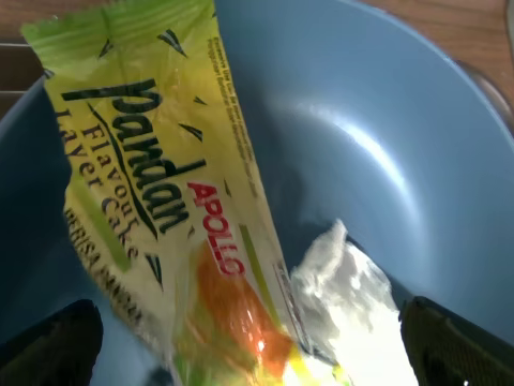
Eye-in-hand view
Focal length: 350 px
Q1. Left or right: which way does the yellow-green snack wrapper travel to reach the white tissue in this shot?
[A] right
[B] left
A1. [A] right

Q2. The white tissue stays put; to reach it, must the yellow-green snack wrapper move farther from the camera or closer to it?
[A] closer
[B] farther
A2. [B] farther

